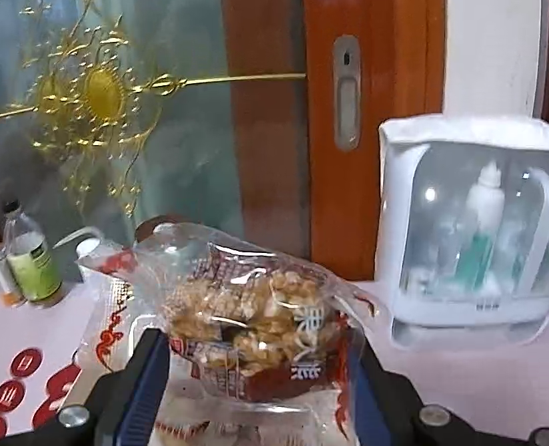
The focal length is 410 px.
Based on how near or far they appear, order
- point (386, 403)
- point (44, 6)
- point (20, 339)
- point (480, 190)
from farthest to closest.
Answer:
point (20, 339) > point (44, 6) > point (480, 190) > point (386, 403)

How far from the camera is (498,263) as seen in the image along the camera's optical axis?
17.63 inches

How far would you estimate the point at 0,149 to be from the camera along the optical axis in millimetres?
591

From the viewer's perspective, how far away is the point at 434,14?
0.45 m

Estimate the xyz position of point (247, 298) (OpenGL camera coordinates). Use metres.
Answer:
(-0.007, -0.020, -0.108)

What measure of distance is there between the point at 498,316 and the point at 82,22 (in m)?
0.69

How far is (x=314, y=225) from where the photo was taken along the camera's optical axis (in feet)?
2.12

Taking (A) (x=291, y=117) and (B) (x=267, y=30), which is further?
(A) (x=291, y=117)

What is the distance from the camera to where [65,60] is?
0.52 metres

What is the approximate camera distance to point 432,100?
512mm

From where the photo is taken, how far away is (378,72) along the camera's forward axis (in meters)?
0.51

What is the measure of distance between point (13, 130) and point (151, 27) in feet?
1.00

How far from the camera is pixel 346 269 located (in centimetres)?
68.0

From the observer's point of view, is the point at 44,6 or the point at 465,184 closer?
the point at 465,184

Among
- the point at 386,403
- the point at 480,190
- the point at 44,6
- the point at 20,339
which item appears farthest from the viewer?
the point at 20,339

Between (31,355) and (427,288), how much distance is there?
57.5 centimetres

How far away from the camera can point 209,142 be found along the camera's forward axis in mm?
600

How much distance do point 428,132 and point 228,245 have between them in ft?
1.11

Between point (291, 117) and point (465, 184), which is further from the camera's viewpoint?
point (291, 117)

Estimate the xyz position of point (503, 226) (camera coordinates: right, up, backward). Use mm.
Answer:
(277, -3, -438)

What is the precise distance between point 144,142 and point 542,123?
0.55 m

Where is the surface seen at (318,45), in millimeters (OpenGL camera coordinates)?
(60, 235, -502)

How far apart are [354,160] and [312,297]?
0.50m
